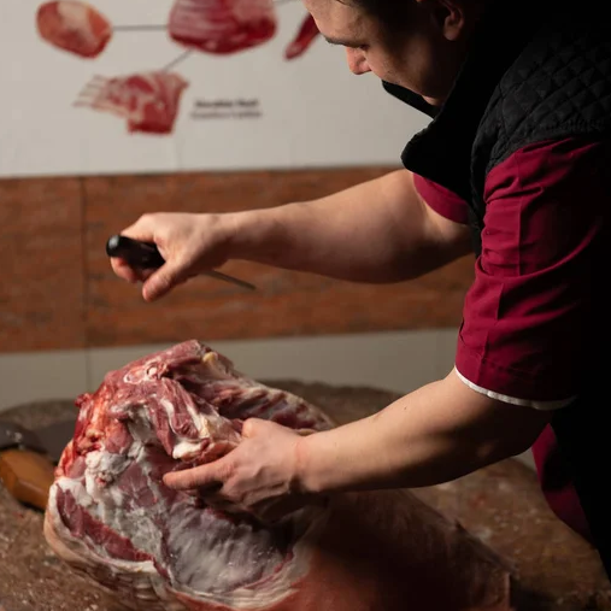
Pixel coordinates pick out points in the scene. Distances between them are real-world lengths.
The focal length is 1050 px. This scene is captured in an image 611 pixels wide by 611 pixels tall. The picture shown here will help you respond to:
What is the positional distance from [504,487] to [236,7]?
1268mm

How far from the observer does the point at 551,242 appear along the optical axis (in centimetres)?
106

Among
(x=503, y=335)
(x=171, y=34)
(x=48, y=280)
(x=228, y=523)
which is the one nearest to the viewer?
(x=503, y=335)

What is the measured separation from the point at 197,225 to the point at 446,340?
5.49 ft

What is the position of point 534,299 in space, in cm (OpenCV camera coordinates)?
(23, -1, 107)

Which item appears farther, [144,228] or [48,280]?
[48,280]

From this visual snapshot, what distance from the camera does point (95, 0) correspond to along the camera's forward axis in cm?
236

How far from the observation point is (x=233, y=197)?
2.90m

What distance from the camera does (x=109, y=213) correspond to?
2.87 meters

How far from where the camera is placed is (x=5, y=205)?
282 centimetres

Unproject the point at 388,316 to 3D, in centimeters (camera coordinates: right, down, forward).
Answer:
(25, 3, 313)

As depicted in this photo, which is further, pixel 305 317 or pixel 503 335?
pixel 305 317

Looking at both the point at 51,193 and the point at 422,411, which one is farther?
the point at 51,193

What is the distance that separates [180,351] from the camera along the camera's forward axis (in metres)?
1.54

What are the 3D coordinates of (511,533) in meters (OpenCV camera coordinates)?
(0.36, 0.39, 1.81)

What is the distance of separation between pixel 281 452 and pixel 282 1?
1.46 metres

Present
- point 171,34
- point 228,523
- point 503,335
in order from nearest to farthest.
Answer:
1. point 503,335
2. point 228,523
3. point 171,34

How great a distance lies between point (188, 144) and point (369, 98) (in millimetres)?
447

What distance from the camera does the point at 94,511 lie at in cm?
146

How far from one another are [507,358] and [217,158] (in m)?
1.55

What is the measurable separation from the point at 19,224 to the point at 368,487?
185 centimetres

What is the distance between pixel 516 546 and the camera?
1767 millimetres

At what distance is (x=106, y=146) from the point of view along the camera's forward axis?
2479 mm
